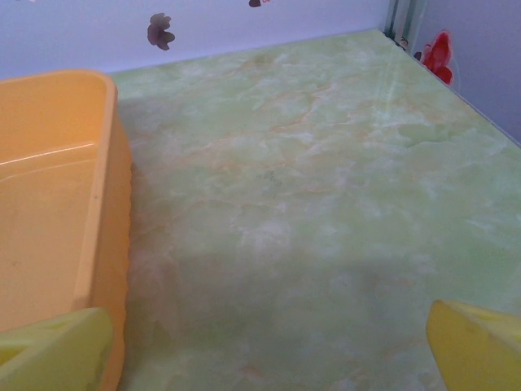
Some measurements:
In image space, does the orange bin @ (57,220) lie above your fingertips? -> Yes.
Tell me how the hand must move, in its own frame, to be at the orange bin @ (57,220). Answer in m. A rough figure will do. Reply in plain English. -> Go 0.14 metres to the left, 0.03 metres down and 0.12 metres forward.
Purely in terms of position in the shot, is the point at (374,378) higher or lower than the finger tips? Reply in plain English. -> In the shot, the point at (374,378) appears lower than the finger tips.
